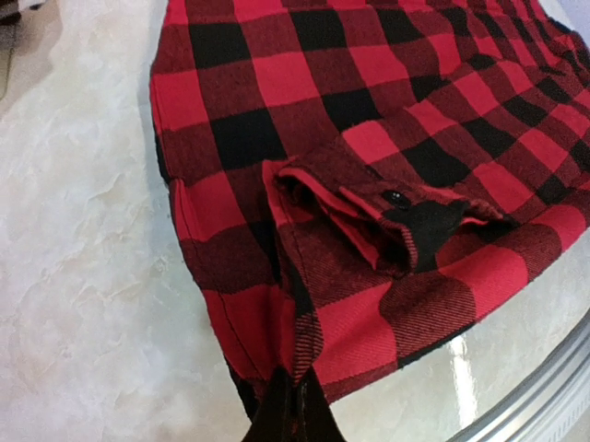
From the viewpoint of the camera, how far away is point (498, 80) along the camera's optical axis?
0.23 m

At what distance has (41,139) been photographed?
164 mm

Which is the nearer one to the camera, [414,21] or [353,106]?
[353,106]

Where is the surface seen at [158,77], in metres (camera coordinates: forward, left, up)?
(0.181, 0.089, 0.092)

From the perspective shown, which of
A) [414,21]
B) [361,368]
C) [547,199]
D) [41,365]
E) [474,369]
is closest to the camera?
[361,368]

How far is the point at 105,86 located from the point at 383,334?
0.22m

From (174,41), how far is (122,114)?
63 millimetres

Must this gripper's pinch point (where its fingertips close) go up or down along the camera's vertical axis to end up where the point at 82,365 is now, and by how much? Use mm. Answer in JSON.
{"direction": "down", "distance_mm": 40}

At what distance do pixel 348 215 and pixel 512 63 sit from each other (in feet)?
0.91

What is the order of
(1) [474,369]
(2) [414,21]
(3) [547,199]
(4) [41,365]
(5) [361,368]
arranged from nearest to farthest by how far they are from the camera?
(5) [361,368] → (4) [41,365] → (3) [547,199] → (1) [474,369] → (2) [414,21]

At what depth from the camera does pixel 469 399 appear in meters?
0.20

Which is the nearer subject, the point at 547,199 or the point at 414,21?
the point at 547,199

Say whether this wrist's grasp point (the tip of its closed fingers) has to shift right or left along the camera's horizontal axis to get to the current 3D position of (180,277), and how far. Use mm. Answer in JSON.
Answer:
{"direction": "left", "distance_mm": 66}

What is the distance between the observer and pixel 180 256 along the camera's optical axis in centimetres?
17.4

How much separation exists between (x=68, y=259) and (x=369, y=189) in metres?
0.18

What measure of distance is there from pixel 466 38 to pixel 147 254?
1.077 feet

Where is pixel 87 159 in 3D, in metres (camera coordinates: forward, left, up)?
(0.170, 0.132, 0.036)

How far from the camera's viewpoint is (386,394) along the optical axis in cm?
18.6

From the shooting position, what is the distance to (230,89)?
188 mm

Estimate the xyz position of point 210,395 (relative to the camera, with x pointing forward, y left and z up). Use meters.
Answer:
(0.164, 0.050, -0.109)

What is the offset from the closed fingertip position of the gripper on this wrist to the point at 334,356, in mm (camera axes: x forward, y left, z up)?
(6, -14, 5)

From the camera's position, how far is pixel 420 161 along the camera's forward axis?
185mm

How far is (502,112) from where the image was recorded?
21.2 centimetres

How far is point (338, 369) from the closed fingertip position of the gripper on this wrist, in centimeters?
1.6

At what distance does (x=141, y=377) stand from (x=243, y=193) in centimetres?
12.8

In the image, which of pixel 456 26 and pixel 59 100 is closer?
pixel 59 100

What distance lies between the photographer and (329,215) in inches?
5.74
